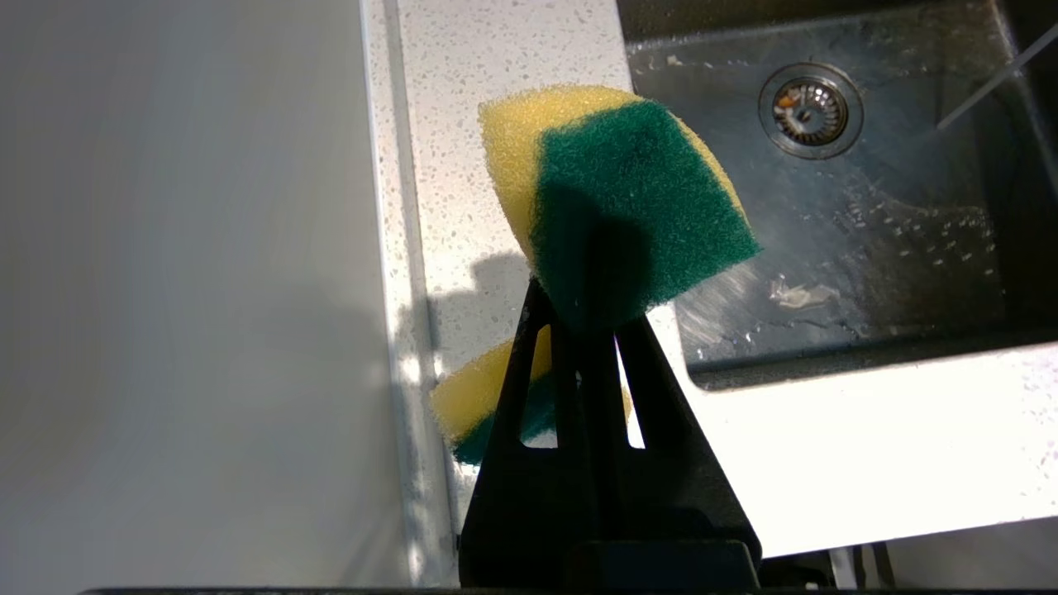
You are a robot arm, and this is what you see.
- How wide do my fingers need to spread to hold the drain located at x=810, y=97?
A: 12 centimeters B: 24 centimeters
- A
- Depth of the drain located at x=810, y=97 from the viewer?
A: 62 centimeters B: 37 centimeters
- A
